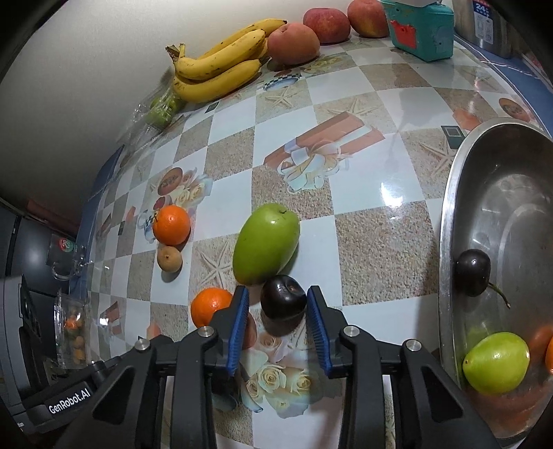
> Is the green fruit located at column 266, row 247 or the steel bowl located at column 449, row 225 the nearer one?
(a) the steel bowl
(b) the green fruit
(a)
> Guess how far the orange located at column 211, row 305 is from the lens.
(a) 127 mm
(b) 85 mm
(a)
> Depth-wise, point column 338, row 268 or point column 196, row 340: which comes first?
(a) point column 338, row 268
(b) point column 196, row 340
(b)
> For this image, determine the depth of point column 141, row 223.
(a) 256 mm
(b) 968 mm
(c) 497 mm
(a)
